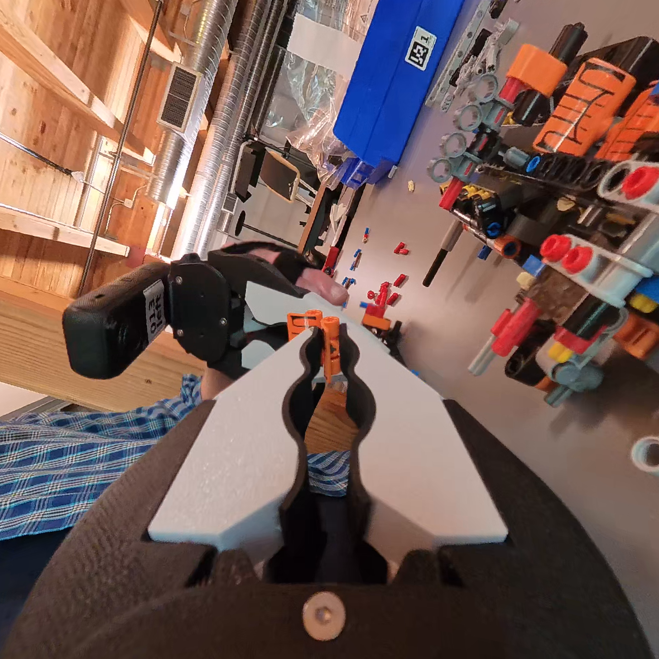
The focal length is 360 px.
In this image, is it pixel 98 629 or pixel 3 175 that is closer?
pixel 98 629

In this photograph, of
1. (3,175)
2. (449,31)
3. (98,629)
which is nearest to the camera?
(98,629)

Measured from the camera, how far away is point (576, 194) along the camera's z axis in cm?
9.7

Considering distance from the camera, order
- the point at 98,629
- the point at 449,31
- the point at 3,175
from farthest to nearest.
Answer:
1. the point at 3,175
2. the point at 449,31
3. the point at 98,629

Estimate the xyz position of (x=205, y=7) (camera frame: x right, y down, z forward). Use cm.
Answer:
(-141.0, -364.7, 457.6)

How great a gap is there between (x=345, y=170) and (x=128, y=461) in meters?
0.560

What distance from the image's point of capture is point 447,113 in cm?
38.5

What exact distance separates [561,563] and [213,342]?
0.241 metres

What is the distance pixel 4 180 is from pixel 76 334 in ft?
14.098

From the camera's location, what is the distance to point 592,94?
11.2 cm

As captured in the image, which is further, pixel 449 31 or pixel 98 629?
pixel 449 31

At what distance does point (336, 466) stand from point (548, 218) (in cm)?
22.6

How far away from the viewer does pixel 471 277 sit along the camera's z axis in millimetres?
201

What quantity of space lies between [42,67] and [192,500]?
404.9cm

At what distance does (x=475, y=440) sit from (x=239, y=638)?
0.060m

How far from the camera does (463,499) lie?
0.219ft

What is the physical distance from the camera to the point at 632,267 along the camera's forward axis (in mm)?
69

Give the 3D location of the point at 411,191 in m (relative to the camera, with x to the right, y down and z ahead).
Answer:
(0.090, -0.146, 0.412)

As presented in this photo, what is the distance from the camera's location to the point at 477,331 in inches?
6.83

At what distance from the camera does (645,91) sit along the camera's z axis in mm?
105

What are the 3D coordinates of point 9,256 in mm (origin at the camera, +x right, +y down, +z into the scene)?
(-3066, -675, 3595)

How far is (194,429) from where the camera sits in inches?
3.26
